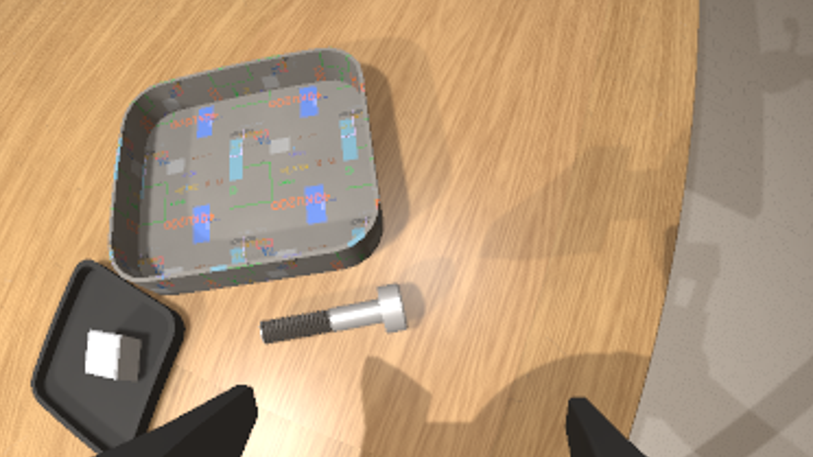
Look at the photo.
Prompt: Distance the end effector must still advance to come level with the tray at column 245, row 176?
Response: 12.1 cm

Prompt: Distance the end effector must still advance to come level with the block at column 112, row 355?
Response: 3.9 cm

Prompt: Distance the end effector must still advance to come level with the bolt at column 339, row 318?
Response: 7.3 cm

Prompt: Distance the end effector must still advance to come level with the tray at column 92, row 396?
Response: 4.1 cm

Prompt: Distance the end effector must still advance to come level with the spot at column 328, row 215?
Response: 11.4 cm

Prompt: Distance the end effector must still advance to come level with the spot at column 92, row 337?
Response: 4.1 cm

